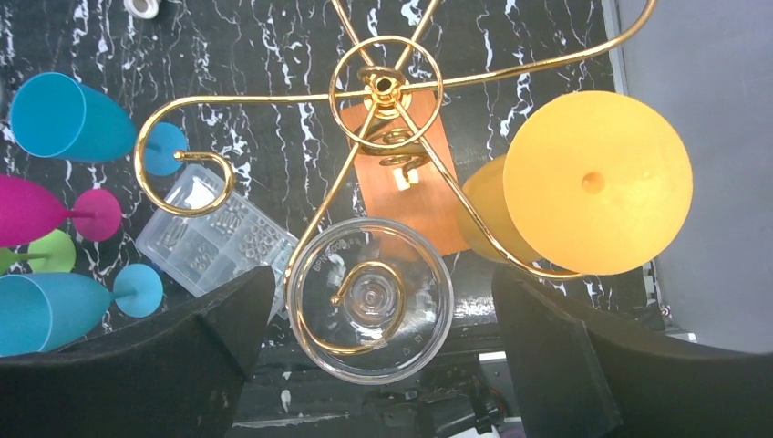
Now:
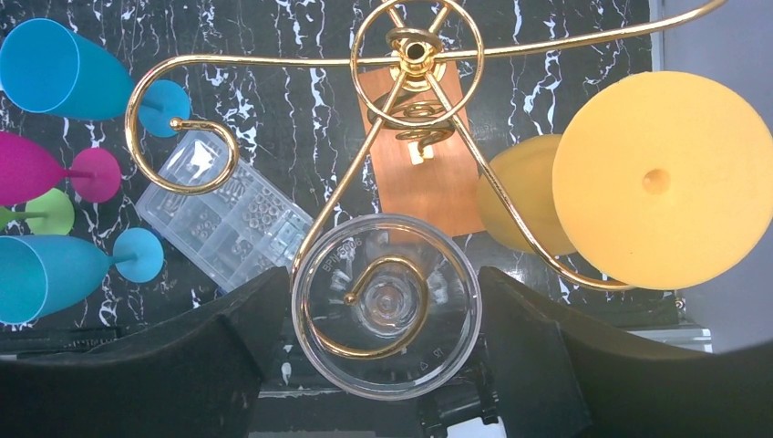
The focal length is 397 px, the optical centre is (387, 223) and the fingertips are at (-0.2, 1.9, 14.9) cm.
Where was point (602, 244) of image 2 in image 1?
[550, 239]
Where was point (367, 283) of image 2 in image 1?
[353, 282]
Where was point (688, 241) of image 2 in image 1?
[624, 232]
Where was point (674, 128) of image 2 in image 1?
[602, 137]
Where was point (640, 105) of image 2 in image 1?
[572, 119]
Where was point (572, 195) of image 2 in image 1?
[521, 198]
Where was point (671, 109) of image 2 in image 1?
[598, 121]
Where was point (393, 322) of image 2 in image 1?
[378, 316]
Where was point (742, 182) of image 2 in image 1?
[663, 178]
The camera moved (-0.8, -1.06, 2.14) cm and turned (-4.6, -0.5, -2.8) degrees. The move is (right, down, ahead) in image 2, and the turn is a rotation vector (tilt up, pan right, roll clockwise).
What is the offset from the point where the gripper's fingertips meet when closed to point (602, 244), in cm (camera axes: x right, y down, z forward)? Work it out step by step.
Match in image 1: (550, 239)
Lens distortion: small
Without the rotation = (550, 239) rotated by (4.6, 0.5, 2.8) degrees = (554, 215)
Parallax in x = 554 − 602 = -48 px
Pixels from centre = 554 − 387 = 167 px
Depth = (focal length × move right − pixels from centre × move ahead) / parallax = (397 × (-0.8) − 167 × 2.14) / (-48) = (-317.6 − 357.38) / (-48) = -674.98 / (-48) = 14.1 cm
Right of the camera = (x − centre x) × depth / focal length = (602 − 387) × 14.1 / 397 = 7.6 cm
Down from the camera = (y − centre y) × depth / focal length = (244 − 223) × 14.1 / 397 = 0.7 cm
Offset = (right, down, depth) − fingertips = (7.6, 0.7, 14.1) − (-0.2, 1.9, 14.9) = (7.8, -1.2, -0.8) cm
Between the fingers? no
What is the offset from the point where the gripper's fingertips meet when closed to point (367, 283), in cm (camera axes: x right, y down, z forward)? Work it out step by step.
Match in image 1: (353, 282)
Lens distortion: small
Without the rotation = (353, 282) rotated by (4.6, 0.5, 2.8) degrees = (355, 248)
Parallax in y = 248 − 283 = -35 px
Pixels from centre = 248 − 223 = 25 px
Depth = (focal length × move down − pixels from centre × move ahead) / parallax = (397 × (-1.06) − 25 × 2.14) / (-35) = (-420.82 − 53.5) / (-35) = -474.32 / (-35) = 13.6 cm
Right of the camera = (x − centre x) × depth / focal length = (367 − 387) × 13.6 / 397 = -0.7 cm
Down from the camera = (y − centre y) × depth / focal length = (283 − 223) × 13.6 / 397 = 2.1 cm
Offset = (right, down, depth) − fingertips = (-0.7, 2.1, 13.6) − (-0.2, 1.9, 14.9) = (-0.5, 0.2, -1.3) cm
Between the fingers? yes
